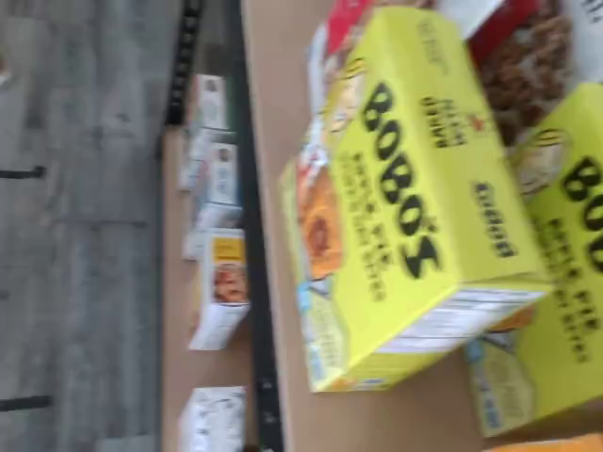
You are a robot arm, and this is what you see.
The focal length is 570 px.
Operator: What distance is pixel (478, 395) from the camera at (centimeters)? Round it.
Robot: 36
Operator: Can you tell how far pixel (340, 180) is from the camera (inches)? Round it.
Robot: 12
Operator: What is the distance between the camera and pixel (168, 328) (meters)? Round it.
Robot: 1.00
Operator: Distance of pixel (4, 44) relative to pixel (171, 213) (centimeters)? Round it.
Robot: 62
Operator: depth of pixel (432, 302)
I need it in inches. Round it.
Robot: 9
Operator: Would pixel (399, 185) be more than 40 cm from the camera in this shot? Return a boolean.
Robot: false
